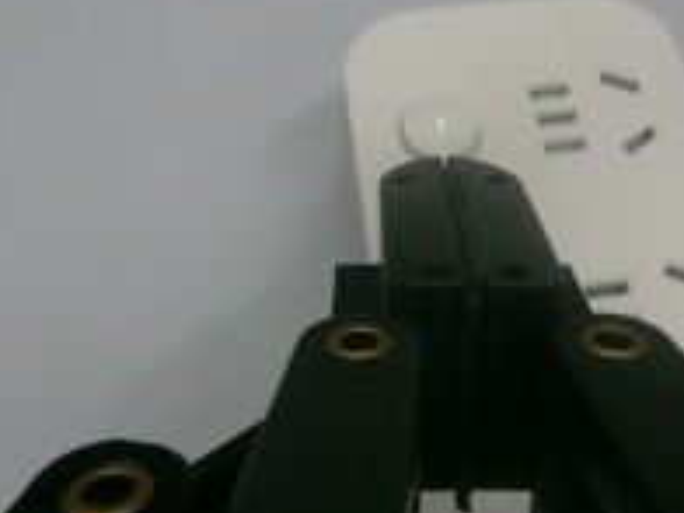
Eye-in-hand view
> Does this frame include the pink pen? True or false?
false
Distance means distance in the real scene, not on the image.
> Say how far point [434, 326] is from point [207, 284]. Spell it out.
nine centimetres
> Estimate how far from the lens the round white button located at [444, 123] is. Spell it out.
fourteen centimetres
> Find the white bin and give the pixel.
not in this picture
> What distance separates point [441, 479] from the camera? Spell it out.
nine centimetres
